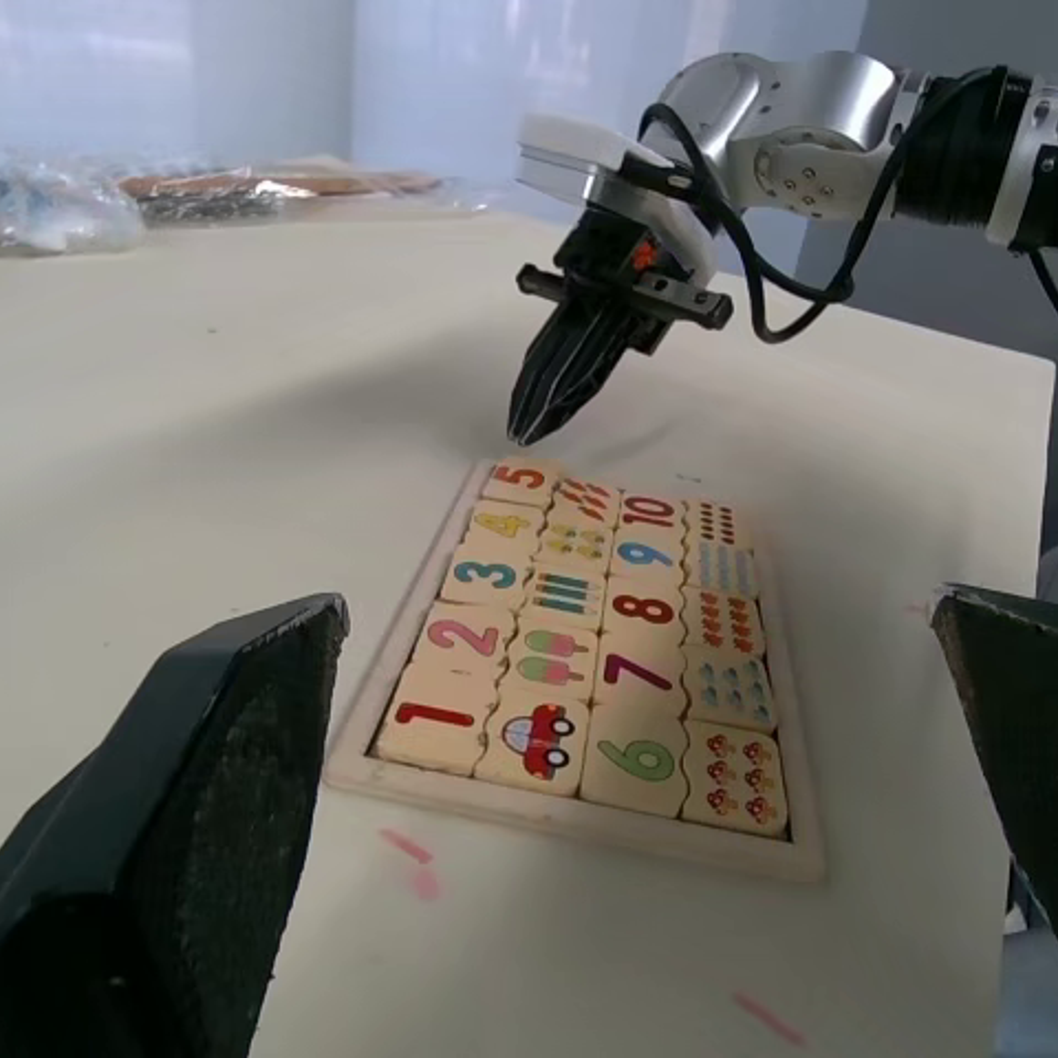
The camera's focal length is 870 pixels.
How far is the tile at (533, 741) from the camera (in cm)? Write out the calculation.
True size ≈ 2.6 cm
Edge pixels: (489, 732), (582, 751)
Size in the image = √((582 - 489)² + (751 - 732)²) = 95 px
Depth = focal length · true size / size in the image = 870 · 2.6 / 95 = 23.8 cm
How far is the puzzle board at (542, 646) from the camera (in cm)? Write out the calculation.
True size ≈ 12.9 cm
Edge pixels: (397, 615), (796, 702)
Size in the image = √((796 - 397)² + (702 - 615)²) = 408 px
Depth = focal length · true size / size in the image = 870 · 12.9 / 408 = 27.5 cm
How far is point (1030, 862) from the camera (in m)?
0.082
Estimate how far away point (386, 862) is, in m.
0.198
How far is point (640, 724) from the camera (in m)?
0.250
